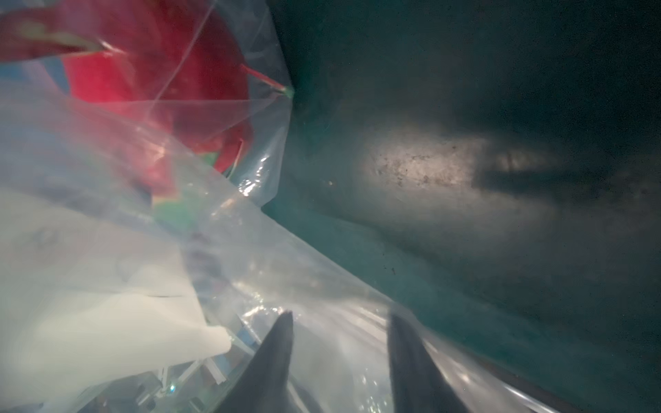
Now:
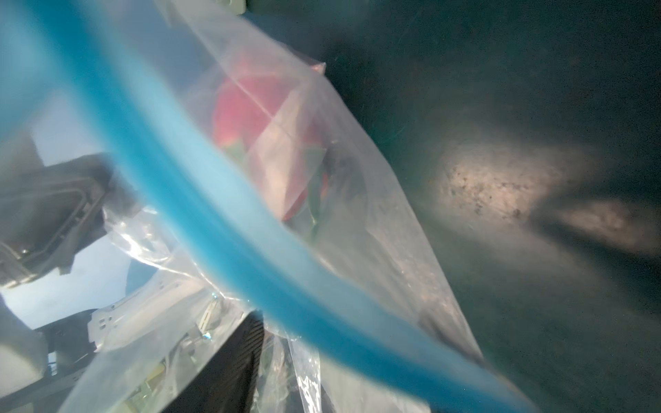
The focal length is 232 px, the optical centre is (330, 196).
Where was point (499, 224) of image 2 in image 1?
[416, 190]
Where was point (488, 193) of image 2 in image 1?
[404, 167]
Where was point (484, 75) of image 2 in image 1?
[384, 71]
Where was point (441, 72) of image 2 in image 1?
[351, 71]
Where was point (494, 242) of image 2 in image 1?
[416, 206]
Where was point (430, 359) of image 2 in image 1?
moved
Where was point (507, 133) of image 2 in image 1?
[408, 116]
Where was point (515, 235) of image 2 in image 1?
[428, 197]
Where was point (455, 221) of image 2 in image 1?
[385, 195]
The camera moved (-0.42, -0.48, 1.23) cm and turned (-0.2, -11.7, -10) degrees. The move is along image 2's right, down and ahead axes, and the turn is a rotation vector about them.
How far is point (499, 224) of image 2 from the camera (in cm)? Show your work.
Match in image 1: (416, 190)
Lens distortion: small
With the camera's turn undone = (416, 190) rotated by (0.2, 11.7, 10) degrees = (475, 210)
Disparity in x = 475 - 499 = -24 px
Pixels from centre = 475 - 330 = 145 px
Depth = (focal length * move right - pixels from centre * move ahead) / disparity = (232 * (-0.42) - 145 * 1.23) / (-24) = (-97.44 - 178.35) / (-24) = -275.79 / (-24) = 11.5 cm
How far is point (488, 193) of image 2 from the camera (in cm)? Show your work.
Match in image 1: (404, 167)
Lens distortion: small
With the camera's turn undone = (404, 167) rotated by (0.2, 11.7, 10) degrees = (465, 182)
Disparity in x = 465 - 488 = -23 px
Pixels from centre = 465 - 330 = 135 px
Depth = (focal length * move right - pixels from centre * move ahead) / disparity = (232 * (-0.42) - 135 * 1.23) / (-23) = (-97.44 - 166.05) / (-23) = -263.49 / (-23) = 11.5 cm
